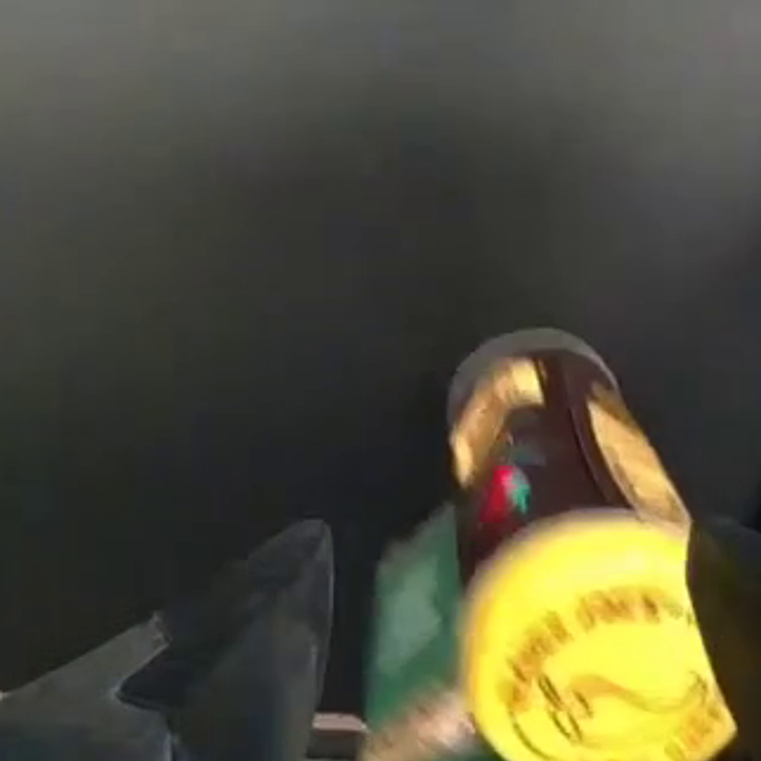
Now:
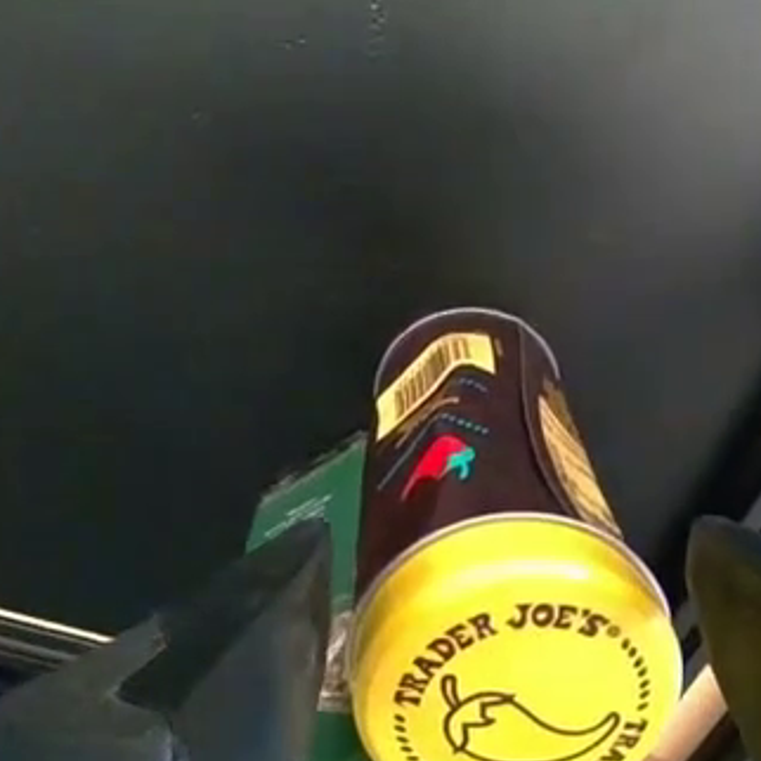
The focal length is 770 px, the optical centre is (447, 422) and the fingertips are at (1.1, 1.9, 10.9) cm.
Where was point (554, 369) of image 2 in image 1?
[606, 375]
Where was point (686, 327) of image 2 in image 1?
[717, 327]
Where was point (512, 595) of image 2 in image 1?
[585, 590]
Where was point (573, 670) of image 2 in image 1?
[652, 655]
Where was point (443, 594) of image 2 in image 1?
[525, 597]
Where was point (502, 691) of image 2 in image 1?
[597, 689]
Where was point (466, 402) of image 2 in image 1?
[522, 420]
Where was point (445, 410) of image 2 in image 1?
[505, 430]
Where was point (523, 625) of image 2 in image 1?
[599, 617]
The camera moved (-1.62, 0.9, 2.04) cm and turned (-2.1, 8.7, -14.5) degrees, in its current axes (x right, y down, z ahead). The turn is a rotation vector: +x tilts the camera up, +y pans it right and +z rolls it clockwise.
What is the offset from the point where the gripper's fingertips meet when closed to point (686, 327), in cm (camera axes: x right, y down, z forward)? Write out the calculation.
Match in image 1: (717, 327)
Lens distortion: small
With the camera's turn undone = (717, 327) rotated by (2.1, -8.7, 14.5) degrees = (611, 357)
Shift in x = 611 - 686 = -75 px
Pixels from centre = 611 - 447 = 164 px
Depth = (focal length * move right - pixels from centre * move ahead) / shift = (770 * (-1.62) - 164 * 2.04) / (-75) = (-1247.4 - 334.56) / (-75) = -1581.96 / (-75) = 21.1 cm
Right of the camera = (x - centre x) * depth / focal length = (686 - 447) * 21.1 / 770 = 6.5 cm
Down from the camera = (y - centre y) * depth / focal length = (327 - 422) * 21.1 / 770 = -2.6 cm
From the fingertips = (right, down, depth) - fingertips = (6.5, -2.6, 21.1) - (1.1, 1.9, 10.9) = (5.4, -4.5, 10.2) cm
Is that point where the fingertips would close? no
